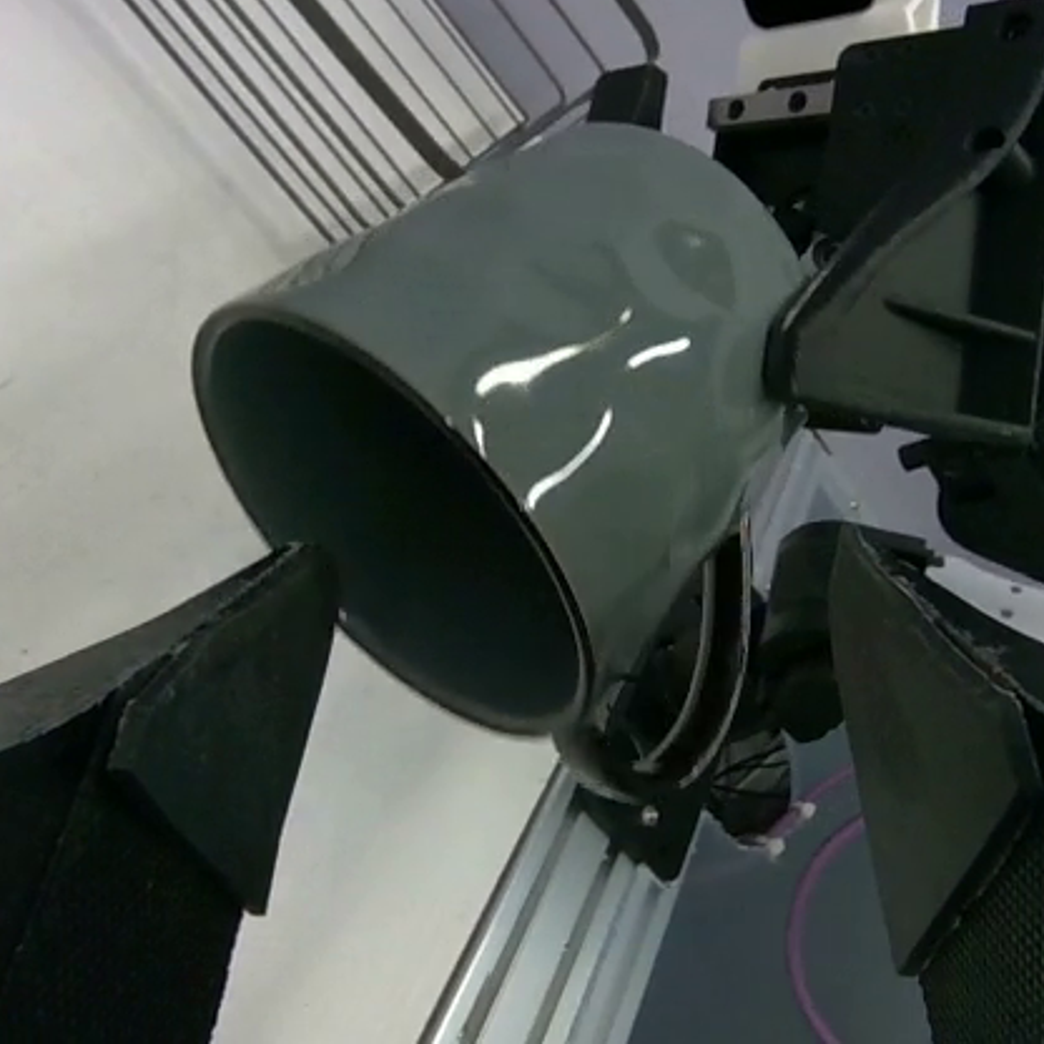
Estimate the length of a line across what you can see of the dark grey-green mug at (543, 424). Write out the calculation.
True size ≈ 8.3 cm
Endpoints: (417, 205), (659, 624)
Size in pixels = √((659 - 417)² + (624 - 205)²) = 484 px
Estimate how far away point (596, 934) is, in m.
0.439
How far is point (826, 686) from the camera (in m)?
0.431
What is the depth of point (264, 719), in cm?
13.0
